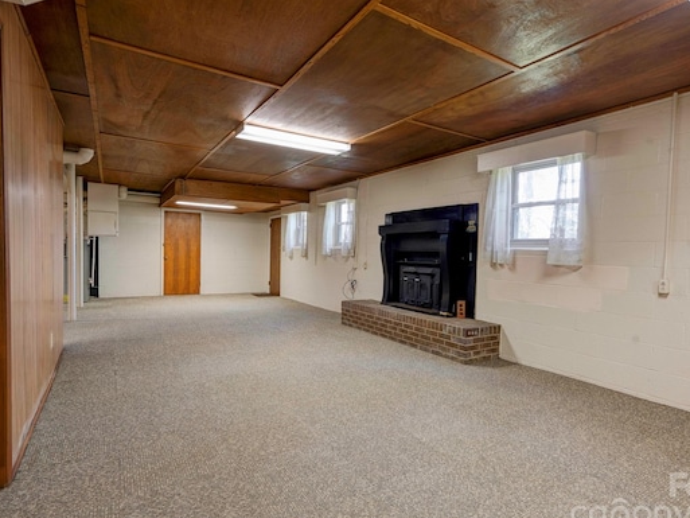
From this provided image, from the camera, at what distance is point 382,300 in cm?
581

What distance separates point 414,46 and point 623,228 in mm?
2178

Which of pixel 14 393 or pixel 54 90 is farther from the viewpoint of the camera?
pixel 54 90

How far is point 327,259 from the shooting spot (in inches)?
301

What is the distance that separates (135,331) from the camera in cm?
542

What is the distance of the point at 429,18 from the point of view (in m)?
2.09

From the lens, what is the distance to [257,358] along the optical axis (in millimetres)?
4142

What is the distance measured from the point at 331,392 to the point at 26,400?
5.93 ft

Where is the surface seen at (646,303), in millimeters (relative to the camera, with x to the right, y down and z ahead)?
(2277, 336, 2983)

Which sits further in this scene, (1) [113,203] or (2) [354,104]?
(1) [113,203]

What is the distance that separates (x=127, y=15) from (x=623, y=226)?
11.7 ft

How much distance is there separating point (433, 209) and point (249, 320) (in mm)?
3218

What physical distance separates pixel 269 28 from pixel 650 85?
255 cm

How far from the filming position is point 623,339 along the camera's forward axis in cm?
313

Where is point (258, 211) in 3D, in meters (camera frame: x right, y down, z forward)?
(-2.00, -1.11, 10.17)

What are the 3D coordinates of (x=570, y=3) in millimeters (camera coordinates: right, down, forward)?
(1067, -1201, 1909)

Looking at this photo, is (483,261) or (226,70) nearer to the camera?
(226,70)

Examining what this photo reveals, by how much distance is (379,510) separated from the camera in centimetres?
171

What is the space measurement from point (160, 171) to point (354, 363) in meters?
4.52

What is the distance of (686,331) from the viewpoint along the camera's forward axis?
2.75 meters

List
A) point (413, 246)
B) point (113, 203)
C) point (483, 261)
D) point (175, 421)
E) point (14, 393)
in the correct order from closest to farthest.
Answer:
point (14, 393), point (175, 421), point (483, 261), point (413, 246), point (113, 203)

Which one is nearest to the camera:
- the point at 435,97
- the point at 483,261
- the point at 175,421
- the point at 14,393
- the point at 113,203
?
the point at 14,393

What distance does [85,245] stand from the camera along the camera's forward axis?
8.62 m
